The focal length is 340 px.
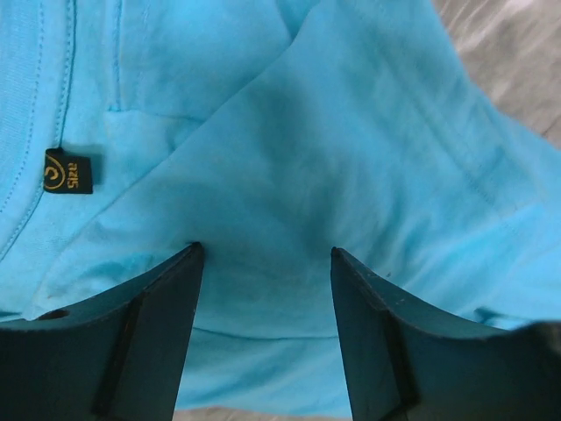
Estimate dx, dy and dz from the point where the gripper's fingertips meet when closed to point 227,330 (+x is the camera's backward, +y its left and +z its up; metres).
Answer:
(-0.011, 0.018, -0.037)

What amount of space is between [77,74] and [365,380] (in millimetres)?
127

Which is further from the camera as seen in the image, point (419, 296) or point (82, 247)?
point (419, 296)

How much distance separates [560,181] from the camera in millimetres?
172

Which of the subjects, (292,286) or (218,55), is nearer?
(218,55)

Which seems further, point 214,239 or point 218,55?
point 214,239

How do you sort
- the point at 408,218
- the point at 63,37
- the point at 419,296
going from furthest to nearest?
the point at 419,296, the point at 408,218, the point at 63,37

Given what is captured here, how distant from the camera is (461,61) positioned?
0.457 ft

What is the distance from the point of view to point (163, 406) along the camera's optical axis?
10.4cm

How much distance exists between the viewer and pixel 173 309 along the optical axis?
0.11m

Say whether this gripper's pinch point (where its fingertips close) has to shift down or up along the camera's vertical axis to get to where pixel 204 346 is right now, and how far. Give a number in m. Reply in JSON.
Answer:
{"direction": "down", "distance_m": 0.045}

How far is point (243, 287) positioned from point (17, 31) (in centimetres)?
11.9

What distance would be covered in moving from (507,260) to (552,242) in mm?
33

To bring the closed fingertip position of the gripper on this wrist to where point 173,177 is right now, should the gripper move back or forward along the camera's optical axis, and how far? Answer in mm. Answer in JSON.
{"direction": "back", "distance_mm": 21}

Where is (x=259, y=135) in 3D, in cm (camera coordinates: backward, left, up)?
(-12.7, 0.7, 2.8)

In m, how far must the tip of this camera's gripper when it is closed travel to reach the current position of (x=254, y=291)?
0.02

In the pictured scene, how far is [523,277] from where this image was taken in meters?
0.19

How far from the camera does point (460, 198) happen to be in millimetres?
156

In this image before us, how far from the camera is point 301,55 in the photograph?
118 millimetres

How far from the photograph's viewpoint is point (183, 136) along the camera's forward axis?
12.3 centimetres

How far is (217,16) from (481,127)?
0.376 feet

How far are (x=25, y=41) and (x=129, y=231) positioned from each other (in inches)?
2.72

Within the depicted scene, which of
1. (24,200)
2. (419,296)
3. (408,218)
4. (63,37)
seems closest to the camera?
(63,37)

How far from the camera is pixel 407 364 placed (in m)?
0.06

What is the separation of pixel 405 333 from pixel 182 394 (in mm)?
139

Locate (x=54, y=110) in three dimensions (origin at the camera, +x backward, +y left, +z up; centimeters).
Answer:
(-11.3, 7.5, 3.4)

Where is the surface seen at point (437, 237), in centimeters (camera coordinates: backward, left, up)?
(-16.1, -7.5, -1.2)
